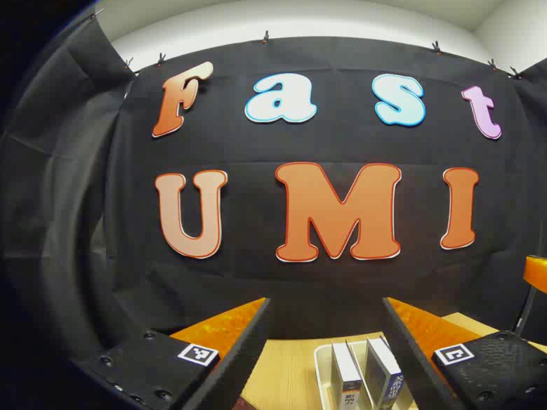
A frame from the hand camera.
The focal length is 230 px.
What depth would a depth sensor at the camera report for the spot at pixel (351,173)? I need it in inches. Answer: 25.1 in
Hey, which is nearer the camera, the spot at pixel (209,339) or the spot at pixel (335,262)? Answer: the spot at pixel (209,339)
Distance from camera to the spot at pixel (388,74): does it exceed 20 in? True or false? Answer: true
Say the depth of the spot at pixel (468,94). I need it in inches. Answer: 22.3 in
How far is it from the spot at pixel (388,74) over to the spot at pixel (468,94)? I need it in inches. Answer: 15.4 in
